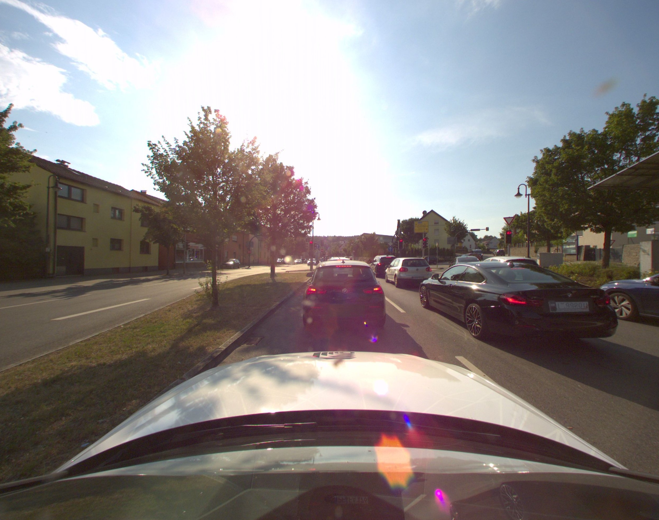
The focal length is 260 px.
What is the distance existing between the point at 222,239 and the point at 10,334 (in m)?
30.1

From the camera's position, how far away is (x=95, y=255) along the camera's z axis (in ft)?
68.0

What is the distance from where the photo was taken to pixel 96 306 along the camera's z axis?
326 inches

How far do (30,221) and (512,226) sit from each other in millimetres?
38300

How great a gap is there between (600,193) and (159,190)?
18812mm

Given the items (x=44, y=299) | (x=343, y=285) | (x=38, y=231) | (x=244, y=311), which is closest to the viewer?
(x=343, y=285)

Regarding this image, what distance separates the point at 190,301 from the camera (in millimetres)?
8359

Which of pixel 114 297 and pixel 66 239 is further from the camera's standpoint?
pixel 66 239

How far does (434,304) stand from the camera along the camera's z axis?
7.35 meters

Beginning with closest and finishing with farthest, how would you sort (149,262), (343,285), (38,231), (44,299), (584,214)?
(343,285) → (44,299) → (584,214) → (38,231) → (149,262)

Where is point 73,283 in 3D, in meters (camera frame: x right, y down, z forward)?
(-16.20, 1.42, 16.22)

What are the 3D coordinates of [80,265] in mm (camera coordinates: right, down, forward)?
(-19240, 382, 19757)

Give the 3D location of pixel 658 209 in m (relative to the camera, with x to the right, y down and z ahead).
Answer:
(16.60, -2.52, 12.79)

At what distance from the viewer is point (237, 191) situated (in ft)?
19.3

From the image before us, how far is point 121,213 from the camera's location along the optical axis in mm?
23350

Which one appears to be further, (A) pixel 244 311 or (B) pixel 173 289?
(B) pixel 173 289

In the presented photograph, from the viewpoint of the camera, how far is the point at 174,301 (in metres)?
9.03

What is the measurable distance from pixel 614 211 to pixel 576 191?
226cm

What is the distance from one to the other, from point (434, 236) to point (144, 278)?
6459 cm

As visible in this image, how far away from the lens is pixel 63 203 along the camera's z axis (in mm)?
18081

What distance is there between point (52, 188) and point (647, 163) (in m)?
30.6

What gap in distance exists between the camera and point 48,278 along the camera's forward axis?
17292mm

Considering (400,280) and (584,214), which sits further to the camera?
(584,214)
